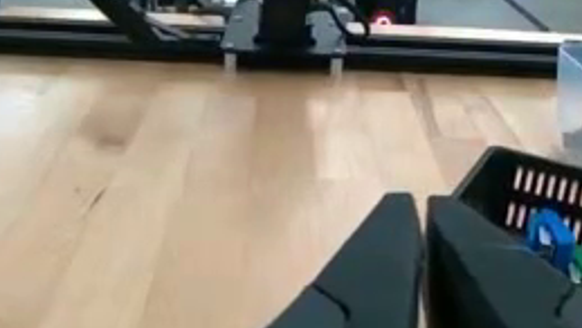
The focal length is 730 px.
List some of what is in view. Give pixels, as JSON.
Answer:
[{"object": "blue stapler", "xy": [544, 237]}]

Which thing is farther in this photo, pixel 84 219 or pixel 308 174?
pixel 308 174

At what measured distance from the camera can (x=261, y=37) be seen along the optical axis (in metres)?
0.747

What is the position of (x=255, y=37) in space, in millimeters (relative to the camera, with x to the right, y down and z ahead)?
(-36, -132, 756)

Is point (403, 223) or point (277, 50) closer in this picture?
point (403, 223)

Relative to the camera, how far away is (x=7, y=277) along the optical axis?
1.362 feet

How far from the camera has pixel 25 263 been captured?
16.80 inches

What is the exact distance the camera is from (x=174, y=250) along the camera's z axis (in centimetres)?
44.3

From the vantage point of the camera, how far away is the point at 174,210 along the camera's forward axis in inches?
19.13

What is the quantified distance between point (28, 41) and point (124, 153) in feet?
0.872

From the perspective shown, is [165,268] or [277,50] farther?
[277,50]

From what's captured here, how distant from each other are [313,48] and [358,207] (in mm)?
289

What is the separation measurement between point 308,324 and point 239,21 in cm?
73.8

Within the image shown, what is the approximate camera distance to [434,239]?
0.096m

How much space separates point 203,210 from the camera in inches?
19.18

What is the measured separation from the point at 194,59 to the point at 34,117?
19.6 centimetres

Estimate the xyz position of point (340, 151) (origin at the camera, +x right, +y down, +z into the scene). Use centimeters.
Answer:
(4.0, -1.0, 57.9)

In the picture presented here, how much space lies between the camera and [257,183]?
0.522 m
